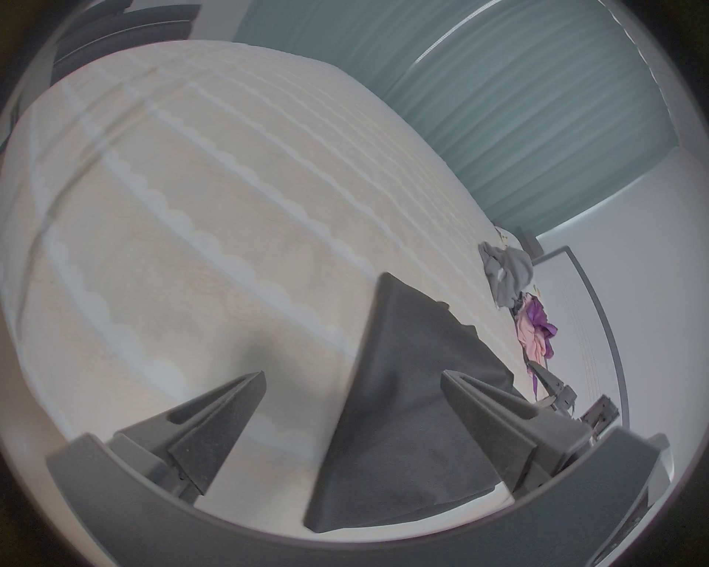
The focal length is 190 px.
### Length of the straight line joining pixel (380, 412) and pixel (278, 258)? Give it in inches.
5.2 inches

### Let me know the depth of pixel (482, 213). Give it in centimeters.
Pixel (482, 213) sits about 97.5 centimeters away.

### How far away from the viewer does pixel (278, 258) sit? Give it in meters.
Approximately 0.135 meters.

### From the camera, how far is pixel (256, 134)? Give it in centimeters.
Depth: 16.8 centimeters.

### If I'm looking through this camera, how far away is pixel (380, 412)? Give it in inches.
It's 4.7 inches away.

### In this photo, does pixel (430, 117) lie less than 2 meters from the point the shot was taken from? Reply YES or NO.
YES

